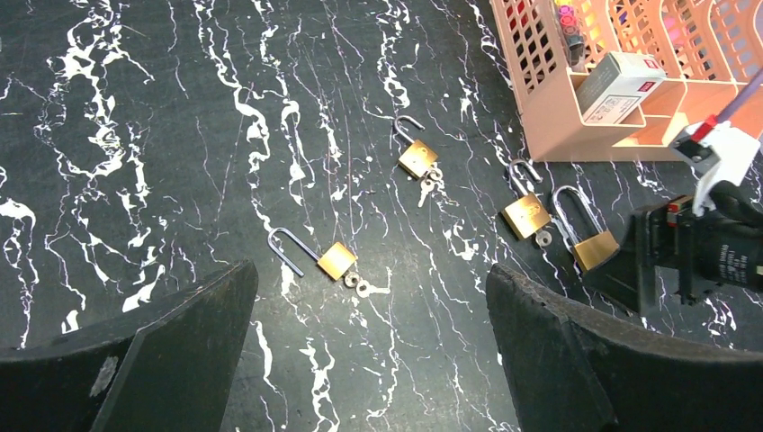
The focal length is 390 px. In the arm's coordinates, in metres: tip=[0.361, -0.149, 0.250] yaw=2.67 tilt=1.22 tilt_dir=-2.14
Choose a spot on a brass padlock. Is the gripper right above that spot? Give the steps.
Brass padlock: pixel (417, 159)
Where the gripper would land: (311, 316)
Offset right in the picture ≈ 0.103 m
Offset up in the picture ≈ 0.167 m
Picture right, in the arm's axes = (cos(yaw), sin(yaw)) = (cos(2.67), sin(2.67)) = (-0.891, 0.454)
Picture up, in the arm's axes = (-sin(yaw), cos(yaw)) = (-0.454, -0.891)
Move = offset right * picture right + offset up * picture up = 0.103 * (-0.891, 0.454) + 0.167 * (-0.454, -0.891) = (-0.168, -0.102) m
Target = tip + move = (0.361, -0.149) + (-0.168, -0.102) = (0.193, -0.251) m
Length of the move = sqrt((-0.168)^2 + (-0.102)^2) = 0.197 m
Lined up (within 0.02 m)? 0.197 >= 0.02, so no
